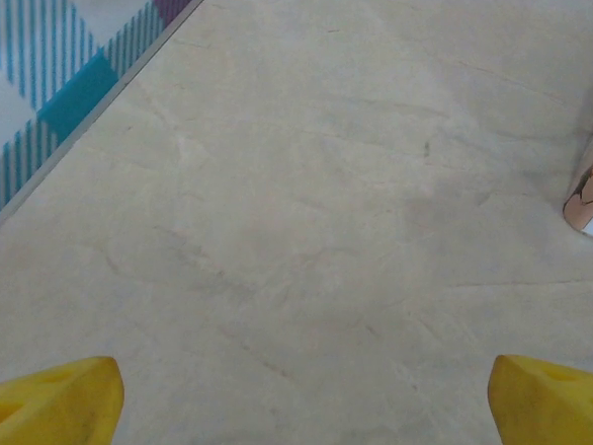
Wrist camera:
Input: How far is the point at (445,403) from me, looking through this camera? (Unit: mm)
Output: 148 millimeters from the camera.
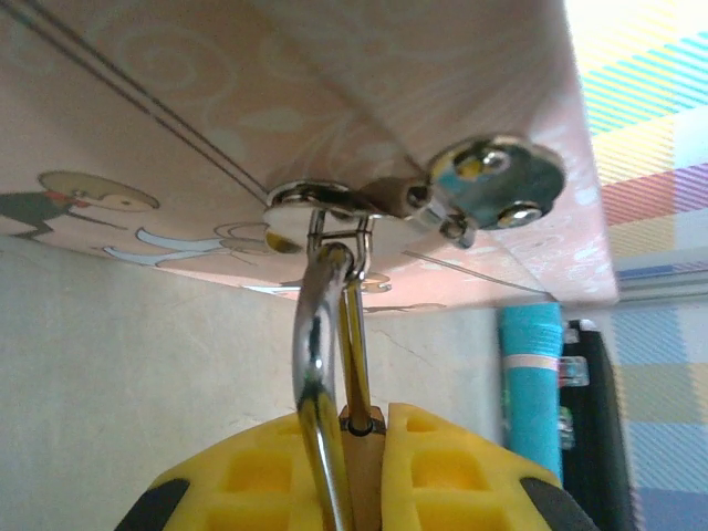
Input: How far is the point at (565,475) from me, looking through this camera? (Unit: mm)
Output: 367 millimeters from the camera.
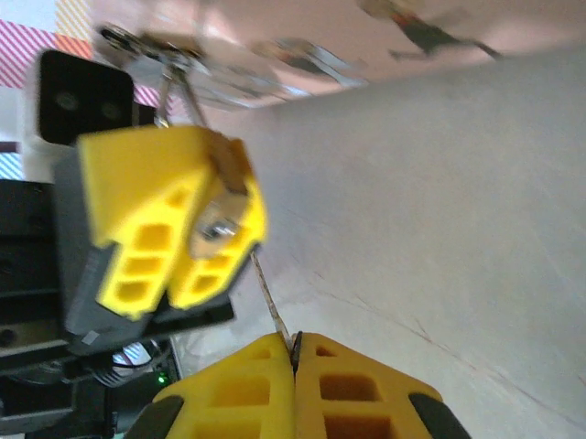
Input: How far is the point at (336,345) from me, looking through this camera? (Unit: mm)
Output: 83 millimeters from the camera.
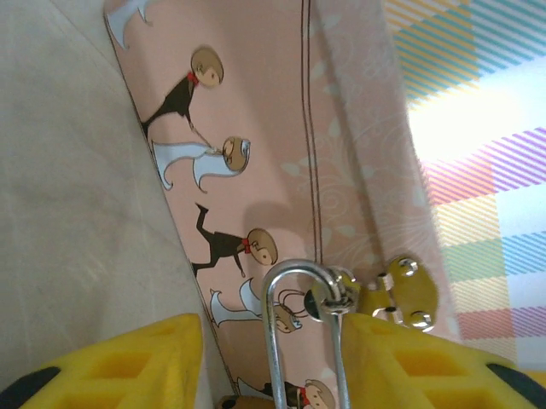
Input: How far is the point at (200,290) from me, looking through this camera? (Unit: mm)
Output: 128 millimeters from the camera.
